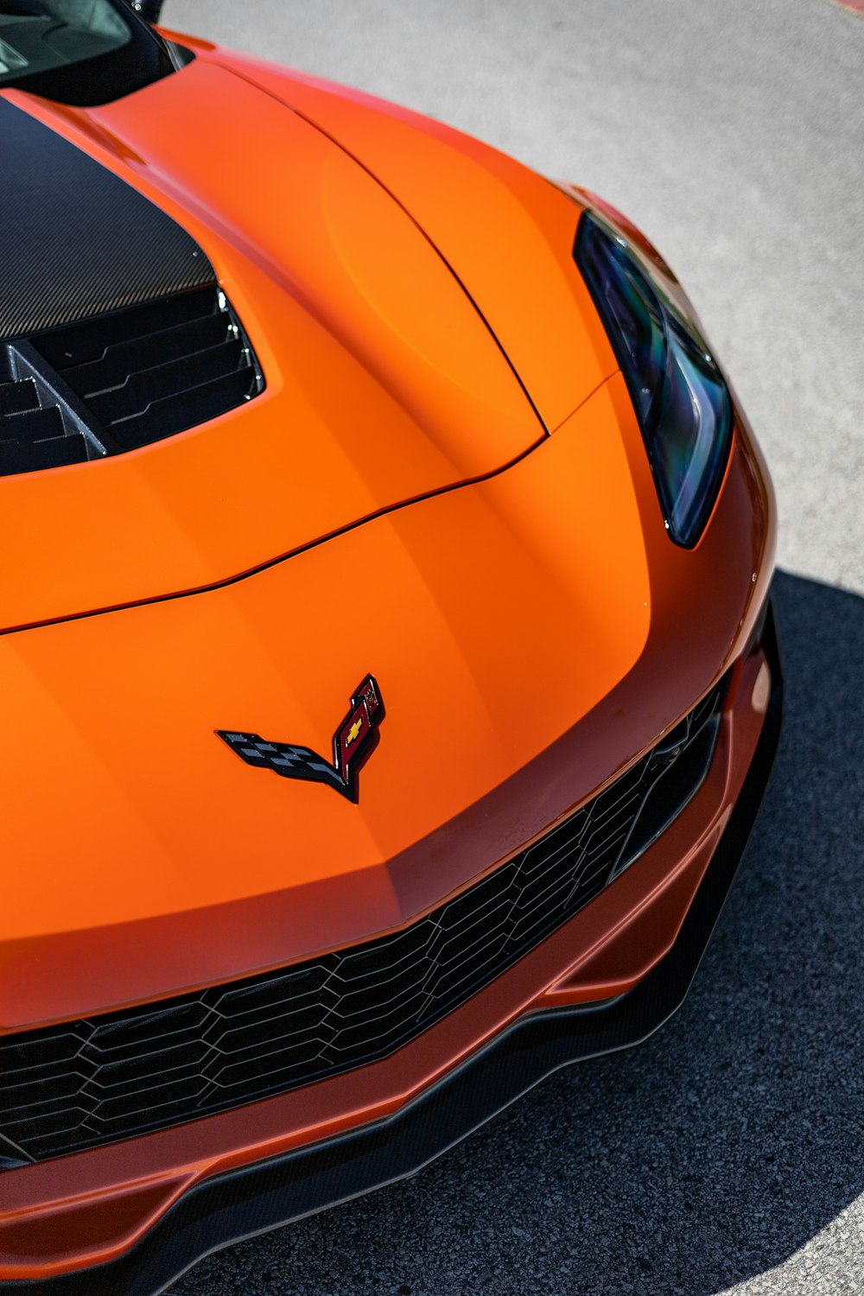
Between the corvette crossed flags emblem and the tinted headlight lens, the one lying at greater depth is the tinted headlight lens.
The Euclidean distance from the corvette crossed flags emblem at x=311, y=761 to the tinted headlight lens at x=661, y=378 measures 0.71 m.
